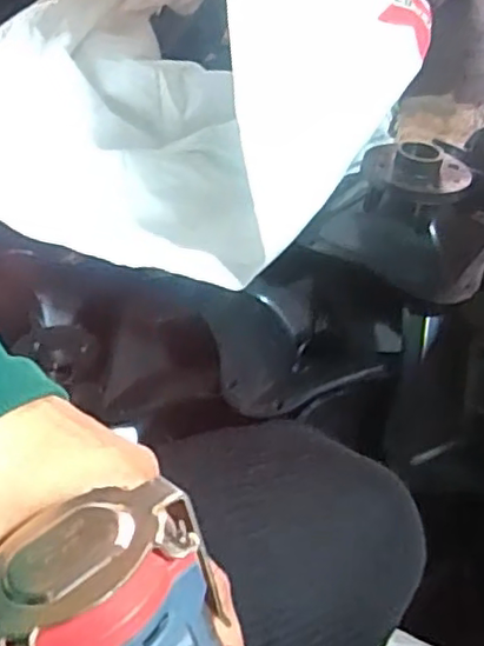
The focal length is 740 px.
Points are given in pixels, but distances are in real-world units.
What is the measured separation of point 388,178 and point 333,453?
279mm

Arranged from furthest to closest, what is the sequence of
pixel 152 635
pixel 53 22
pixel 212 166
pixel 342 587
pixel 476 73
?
pixel 476 73 → pixel 53 22 → pixel 212 166 → pixel 342 587 → pixel 152 635

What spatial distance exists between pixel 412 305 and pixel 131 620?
488 mm

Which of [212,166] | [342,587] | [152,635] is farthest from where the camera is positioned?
[212,166]

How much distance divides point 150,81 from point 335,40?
7.56 inches

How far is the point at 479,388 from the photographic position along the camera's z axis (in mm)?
605

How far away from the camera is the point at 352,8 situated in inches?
26.07

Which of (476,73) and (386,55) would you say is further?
(476,73)

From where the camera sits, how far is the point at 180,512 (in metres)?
0.22

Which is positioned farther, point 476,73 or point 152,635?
point 476,73

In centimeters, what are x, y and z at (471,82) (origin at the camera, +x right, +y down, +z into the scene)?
(57.7, -60.4, 181.0)

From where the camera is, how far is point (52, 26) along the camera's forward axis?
837 mm

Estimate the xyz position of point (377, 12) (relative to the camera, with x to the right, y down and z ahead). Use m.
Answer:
(0.129, -0.296, 0.679)

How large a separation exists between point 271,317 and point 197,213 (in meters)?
0.13

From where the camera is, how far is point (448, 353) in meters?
0.73

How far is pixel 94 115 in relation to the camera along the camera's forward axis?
76.6 centimetres

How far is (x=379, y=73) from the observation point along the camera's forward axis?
0.68 meters

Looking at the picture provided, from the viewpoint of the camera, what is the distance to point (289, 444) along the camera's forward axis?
1.703 feet

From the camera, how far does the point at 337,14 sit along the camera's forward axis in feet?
2.13

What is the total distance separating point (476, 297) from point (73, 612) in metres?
0.54

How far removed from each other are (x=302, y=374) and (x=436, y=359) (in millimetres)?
142

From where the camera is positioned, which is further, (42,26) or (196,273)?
(42,26)

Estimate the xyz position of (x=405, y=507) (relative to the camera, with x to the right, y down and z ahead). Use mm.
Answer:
(106, 119, 496)
